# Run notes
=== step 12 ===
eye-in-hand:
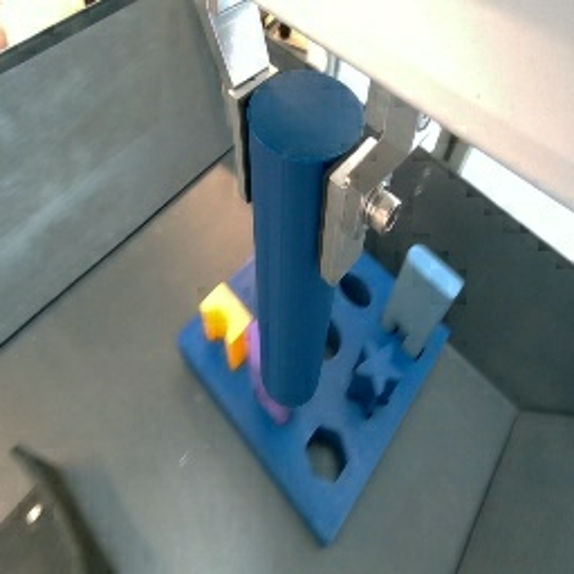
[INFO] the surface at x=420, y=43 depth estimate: 6.7 centimetres
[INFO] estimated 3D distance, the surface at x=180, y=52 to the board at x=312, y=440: 47.4 centimetres
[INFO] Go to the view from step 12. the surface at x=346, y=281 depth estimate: 46.4 centimetres
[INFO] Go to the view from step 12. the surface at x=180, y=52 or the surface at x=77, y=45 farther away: the surface at x=180, y=52
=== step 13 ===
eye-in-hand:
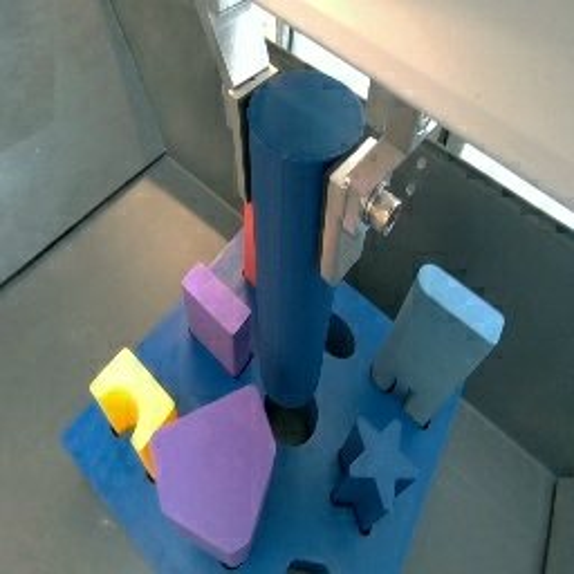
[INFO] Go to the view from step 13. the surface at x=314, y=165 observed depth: 11.0 centimetres
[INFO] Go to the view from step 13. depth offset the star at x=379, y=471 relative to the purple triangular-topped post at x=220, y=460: 5.4 centimetres
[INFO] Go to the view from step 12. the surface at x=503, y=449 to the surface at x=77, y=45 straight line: 67.1 centimetres
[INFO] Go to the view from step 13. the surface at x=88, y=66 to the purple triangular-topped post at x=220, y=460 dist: 41.1 centimetres
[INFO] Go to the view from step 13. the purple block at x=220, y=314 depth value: 24.7 centimetres
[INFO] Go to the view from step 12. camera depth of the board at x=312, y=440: 39.7 centimetres
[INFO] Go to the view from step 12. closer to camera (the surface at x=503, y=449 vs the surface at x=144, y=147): the surface at x=503, y=449
